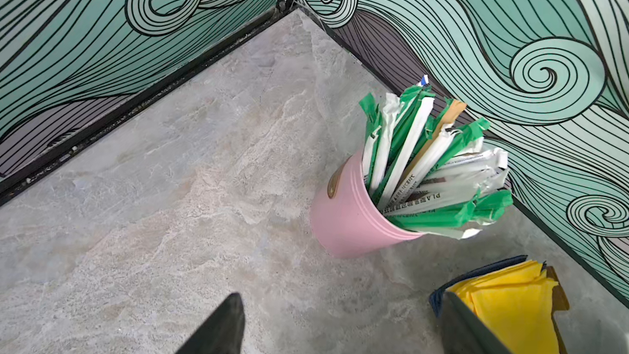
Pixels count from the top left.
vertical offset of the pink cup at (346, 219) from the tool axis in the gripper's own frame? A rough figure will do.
5 in down
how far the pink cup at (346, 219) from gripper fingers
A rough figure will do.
8 in
